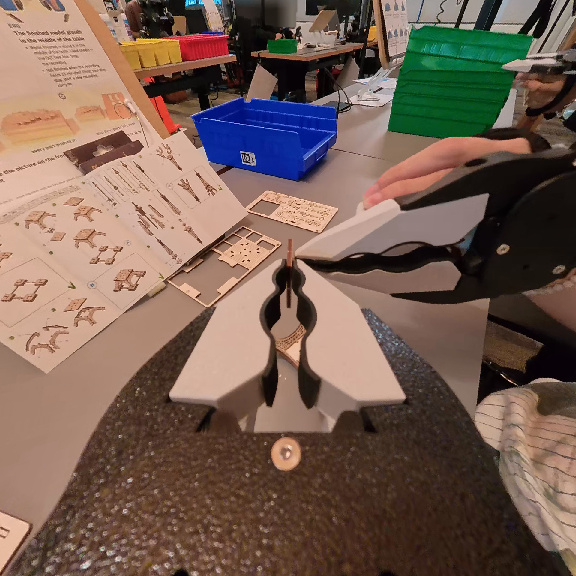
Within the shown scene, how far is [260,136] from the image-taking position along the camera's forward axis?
1.693ft

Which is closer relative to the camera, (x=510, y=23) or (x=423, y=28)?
(x=423, y=28)

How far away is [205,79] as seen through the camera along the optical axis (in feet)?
5.84

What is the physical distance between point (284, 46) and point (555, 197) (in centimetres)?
364.9

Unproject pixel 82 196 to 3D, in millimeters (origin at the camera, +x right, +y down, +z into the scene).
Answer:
(-269, -120, 316)

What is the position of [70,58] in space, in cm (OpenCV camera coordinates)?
(-29.3, -30.9, 32.6)

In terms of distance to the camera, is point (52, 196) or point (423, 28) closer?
point (52, 196)

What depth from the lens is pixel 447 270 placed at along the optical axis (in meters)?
0.15

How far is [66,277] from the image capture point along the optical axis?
29.1 cm

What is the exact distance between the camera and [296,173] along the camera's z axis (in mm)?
544

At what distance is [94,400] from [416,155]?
0.35 metres

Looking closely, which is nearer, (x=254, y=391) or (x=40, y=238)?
(x=254, y=391)

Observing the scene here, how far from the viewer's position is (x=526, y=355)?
1038 millimetres

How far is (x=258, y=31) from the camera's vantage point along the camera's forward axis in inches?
113.03

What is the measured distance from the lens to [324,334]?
84 mm

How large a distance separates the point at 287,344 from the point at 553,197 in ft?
0.77

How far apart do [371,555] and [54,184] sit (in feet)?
1.47

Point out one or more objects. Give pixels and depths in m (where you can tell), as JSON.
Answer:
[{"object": "grey table", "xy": [438, 330], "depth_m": 0.295}, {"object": "small square wooden plate", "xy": [289, 274]}, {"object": "blue bin", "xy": [265, 137], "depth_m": 0.513}, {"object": "striped sleeve", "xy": [529, 452], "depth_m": 0.211}]
